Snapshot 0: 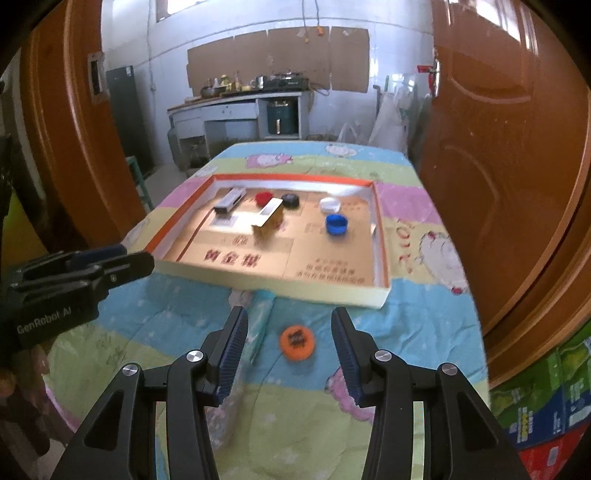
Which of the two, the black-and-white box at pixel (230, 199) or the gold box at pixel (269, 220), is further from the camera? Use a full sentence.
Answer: Between the gold box at pixel (269, 220) and the black-and-white box at pixel (230, 199), the one that lies farther from the camera is the black-and-white box.
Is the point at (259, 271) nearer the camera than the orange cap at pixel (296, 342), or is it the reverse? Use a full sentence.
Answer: Of the orange cap at pixel (296, 342) and the point at (259, 271), the one nearer the lens is the orange cap at pixel (296, 342).
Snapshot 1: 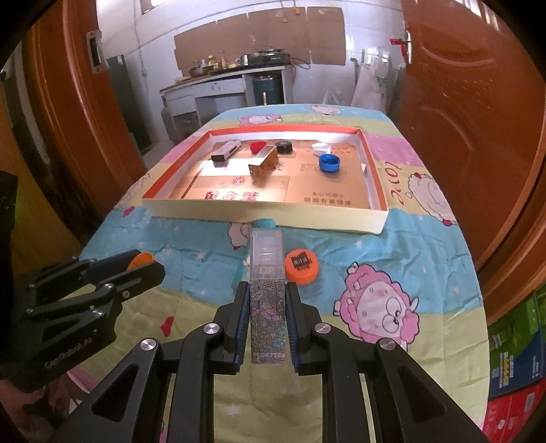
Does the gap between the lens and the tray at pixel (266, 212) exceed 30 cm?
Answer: no
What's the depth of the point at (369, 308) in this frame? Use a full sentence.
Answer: In camera coordinates, the point at (369, 308) has a depth of 15.1 cm.
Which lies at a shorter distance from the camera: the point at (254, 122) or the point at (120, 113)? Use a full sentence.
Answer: Of the point at (120, 113) and the point at (254, 122), the one nearer the lens is the point at (120, 113).
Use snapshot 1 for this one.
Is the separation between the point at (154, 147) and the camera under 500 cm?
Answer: yes
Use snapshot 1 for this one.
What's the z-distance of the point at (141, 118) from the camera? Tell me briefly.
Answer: The point at (141, 118) sits 213.4 cm from the camera.
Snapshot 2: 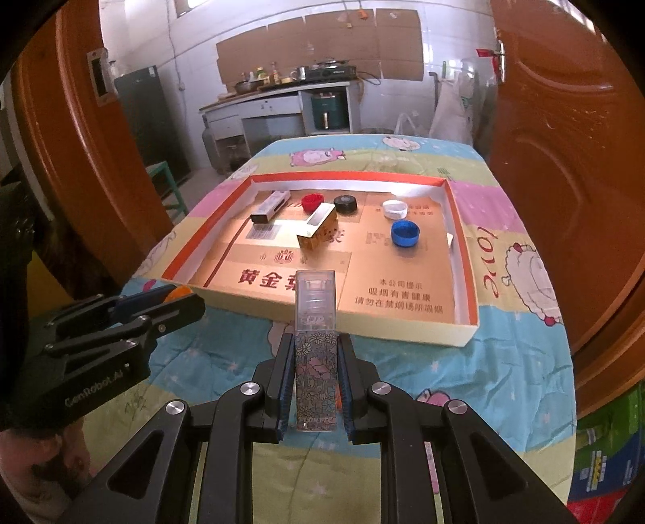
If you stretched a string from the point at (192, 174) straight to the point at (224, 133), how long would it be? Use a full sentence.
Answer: The direct distance between the point at (192, 174) and the point at (224, 133) works out to 110.7 cm.
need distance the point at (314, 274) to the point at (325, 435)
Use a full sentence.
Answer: From the point at (314, 274) to the point at (325, 435) it is 11.1 cm.
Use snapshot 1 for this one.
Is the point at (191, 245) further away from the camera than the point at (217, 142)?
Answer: no
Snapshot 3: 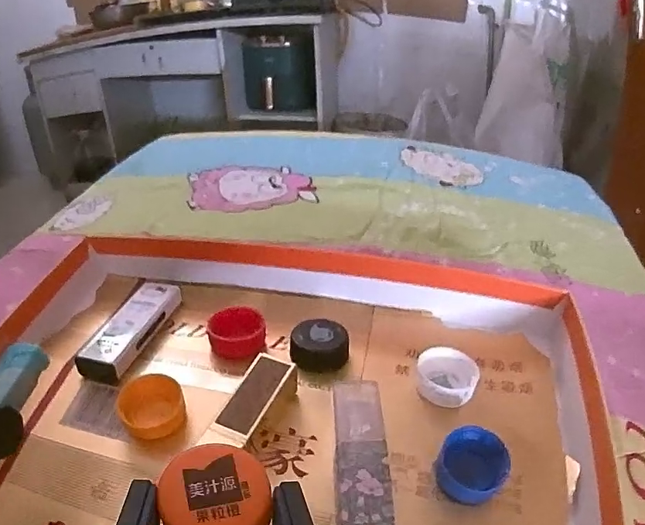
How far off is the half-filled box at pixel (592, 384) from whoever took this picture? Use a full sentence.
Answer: In this image, the depth of the half-filled box at pixel (592, 384) is roughly 19.4 cm.
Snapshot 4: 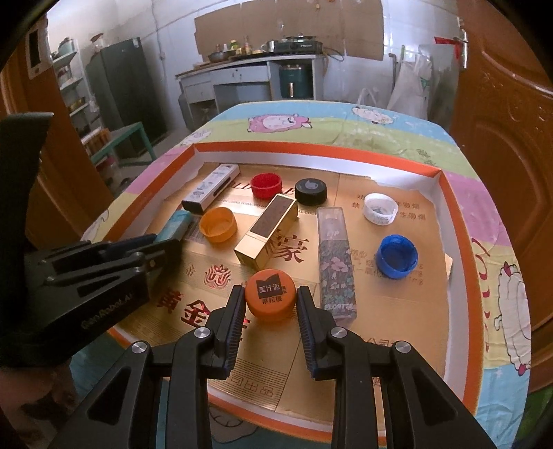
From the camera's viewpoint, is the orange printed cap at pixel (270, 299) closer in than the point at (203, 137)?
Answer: yes
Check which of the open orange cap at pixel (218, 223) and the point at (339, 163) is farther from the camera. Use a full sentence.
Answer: Between the open orange cap at pixel (218, 223) and the point at (339, 163), the object deeper in the scene is the point at (339, 163).
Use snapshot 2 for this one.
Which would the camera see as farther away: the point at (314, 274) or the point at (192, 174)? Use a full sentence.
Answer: Of the point at (314, 274) and the point at (192, 174), the one farther from the camera is the point at (192, 174).
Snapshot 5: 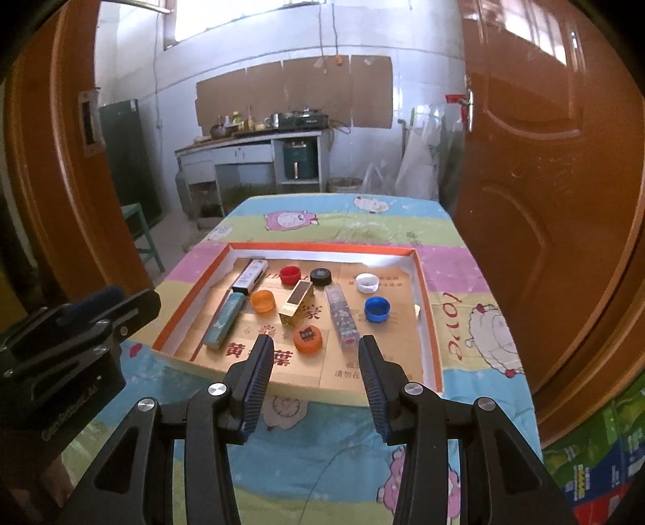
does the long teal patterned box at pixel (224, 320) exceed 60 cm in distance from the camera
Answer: no
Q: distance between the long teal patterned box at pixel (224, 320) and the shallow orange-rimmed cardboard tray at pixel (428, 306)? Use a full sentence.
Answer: Going straight from the long teal patterned box at pixel (224, 320) to the shallow orange-rimmed cardboard tray at pixel (428, 306) covers 23.8 cm.
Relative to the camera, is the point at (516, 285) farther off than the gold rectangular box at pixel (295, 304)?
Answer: yes
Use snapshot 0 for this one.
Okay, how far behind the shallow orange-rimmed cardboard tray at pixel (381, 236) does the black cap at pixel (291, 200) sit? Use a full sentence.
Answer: Compared with the shallow orange-rimmed cardboard tray at pixel (381, 236), the black cap at pixel (291, 200) is farther from the lens by 8.1 cm.
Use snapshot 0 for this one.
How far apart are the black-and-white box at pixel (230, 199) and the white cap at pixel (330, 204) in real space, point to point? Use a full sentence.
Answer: As the crow flies, the black-and-white box at pixel (230, 199) to the white cap at pixel (330, 204) is 16.0 cm.
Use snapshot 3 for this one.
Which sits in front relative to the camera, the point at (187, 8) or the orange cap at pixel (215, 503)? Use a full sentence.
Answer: Between the point at (187, 8) and the orange cap at pixel (215, 503), the one closer to the camera is the orange cap at pixel (215, 503).
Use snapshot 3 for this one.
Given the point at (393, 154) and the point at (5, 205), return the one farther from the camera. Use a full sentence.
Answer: Depth comparison of the point at (393, 154) and the point at (5, 205): the farther is the point at (5, 205).
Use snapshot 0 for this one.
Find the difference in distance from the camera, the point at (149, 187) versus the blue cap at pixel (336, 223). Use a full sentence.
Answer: Seen from the camera, the point at (149, 187) lies further off than the blue cap at pixel (336, 223) by about 173.6 cm.
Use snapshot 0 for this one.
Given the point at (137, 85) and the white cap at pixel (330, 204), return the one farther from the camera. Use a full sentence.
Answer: Out of the point at (137, 85) and the white cap at pixel (330, 204), the one further from the camera is the point at (137, 85).
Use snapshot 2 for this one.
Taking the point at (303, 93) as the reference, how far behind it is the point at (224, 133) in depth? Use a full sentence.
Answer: Behind the point at (303, 93), at a greater camera distance, sits the point at (224, 133), by 33.9 cm.
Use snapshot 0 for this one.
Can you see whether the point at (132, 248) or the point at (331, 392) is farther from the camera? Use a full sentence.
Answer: Of the point at (132, 248) and the point at (331, 392), the more remote from the camera is the point at (132, 248).
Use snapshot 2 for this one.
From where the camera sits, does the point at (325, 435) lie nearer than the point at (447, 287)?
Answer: yes
